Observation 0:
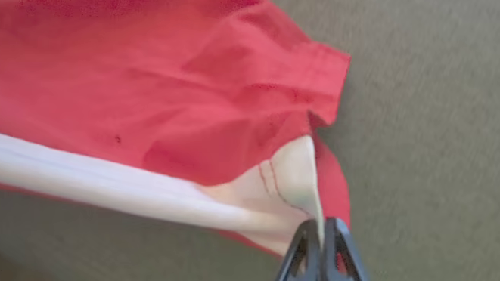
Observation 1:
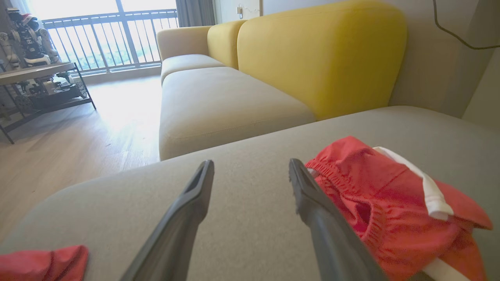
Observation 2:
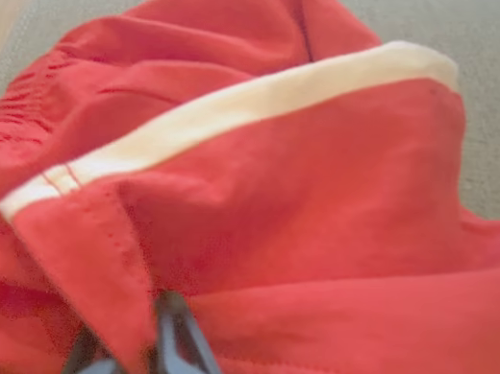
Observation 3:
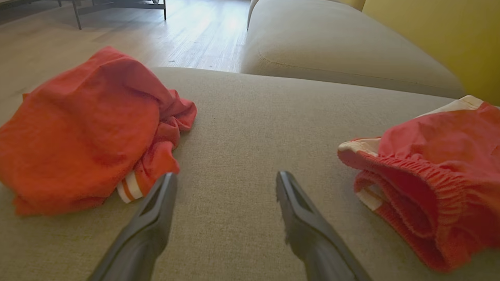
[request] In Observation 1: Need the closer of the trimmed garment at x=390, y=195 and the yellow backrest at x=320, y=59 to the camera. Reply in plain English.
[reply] The trimmed garment is nearer the lens.
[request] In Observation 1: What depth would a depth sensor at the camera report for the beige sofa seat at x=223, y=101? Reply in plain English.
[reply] Roughly 0.743 m.
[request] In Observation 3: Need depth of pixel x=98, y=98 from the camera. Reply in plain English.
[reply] The camera is 0.194 m from pixel x=98, y=98.
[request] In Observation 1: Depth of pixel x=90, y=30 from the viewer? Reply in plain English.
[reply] 2.877 m from the camera.
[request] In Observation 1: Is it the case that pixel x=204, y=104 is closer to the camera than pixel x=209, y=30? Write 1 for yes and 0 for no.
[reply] 1
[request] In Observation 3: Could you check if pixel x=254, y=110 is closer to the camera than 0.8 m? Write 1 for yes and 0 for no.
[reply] 1
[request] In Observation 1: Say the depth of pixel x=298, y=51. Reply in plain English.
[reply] Depth: 0.804 m.
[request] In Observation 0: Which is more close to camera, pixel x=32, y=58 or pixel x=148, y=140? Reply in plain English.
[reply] Pixel x=148, y=140, by the look of it.
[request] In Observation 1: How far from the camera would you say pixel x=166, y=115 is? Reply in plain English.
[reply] Close to 0.718 m.
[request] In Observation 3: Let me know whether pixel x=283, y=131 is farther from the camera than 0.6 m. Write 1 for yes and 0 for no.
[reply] 0
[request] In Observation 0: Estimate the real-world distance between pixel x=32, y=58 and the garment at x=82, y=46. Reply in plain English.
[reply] Straight line: 0.031 m.
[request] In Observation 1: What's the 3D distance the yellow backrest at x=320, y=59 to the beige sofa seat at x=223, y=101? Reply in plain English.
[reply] Around 0.395 m.
